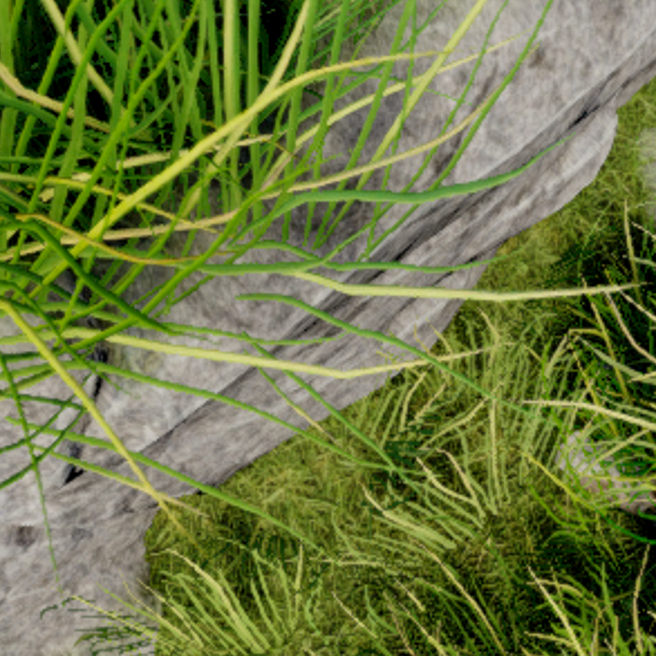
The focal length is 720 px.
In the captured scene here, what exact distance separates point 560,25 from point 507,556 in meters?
1.69

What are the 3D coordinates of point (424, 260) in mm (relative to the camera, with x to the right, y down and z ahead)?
(251, -176, 1777)

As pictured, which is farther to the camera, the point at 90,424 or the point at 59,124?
the point at 90,424

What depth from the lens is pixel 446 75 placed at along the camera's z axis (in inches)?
51.3

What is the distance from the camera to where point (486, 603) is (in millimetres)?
2331

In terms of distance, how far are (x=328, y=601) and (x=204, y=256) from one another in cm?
191

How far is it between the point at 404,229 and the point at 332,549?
140 centimetres

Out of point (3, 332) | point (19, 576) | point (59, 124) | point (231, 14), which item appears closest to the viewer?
point (231, 14)

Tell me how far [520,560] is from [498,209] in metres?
1.20

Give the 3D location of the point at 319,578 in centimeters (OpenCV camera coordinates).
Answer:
(-1, 74, 230)

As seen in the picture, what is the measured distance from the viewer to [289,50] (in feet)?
2.66

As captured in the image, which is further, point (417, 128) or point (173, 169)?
point (417, 128)

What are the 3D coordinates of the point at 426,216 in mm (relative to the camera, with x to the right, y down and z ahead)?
(207, -232, 1426)

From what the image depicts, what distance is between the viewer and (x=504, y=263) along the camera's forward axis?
8.12 ft

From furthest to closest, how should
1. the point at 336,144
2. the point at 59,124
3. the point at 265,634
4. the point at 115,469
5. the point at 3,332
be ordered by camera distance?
1. the point at 265,634
2. the point at 115,469
3. the point at 336,144
4. the point at 3,332
5. the point at 59,124

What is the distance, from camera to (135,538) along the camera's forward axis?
2449 mm

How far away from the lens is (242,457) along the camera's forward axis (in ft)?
7.43

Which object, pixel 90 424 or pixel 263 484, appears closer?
pixel 90 424

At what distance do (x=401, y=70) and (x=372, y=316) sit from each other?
2.54ft

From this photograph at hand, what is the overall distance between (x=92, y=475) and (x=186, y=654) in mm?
908

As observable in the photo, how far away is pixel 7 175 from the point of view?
0.91 meters

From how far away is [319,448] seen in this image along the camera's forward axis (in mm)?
2515

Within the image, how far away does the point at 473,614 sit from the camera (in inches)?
91.5
